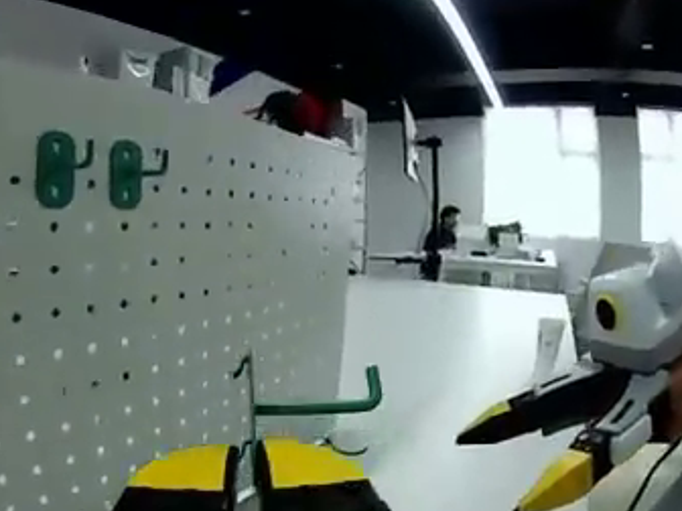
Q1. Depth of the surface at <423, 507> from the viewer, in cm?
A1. Somewhere near 39.7 cm.

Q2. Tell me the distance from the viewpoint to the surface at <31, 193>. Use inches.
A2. Approximately 7.4 in.

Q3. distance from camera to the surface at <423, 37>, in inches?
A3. It's 151.3 in away.

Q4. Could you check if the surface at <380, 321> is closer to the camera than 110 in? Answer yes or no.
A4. yes

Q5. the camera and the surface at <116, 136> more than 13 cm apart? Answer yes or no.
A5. yes

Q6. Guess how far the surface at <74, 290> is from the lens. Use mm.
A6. Depth: 218 mm.

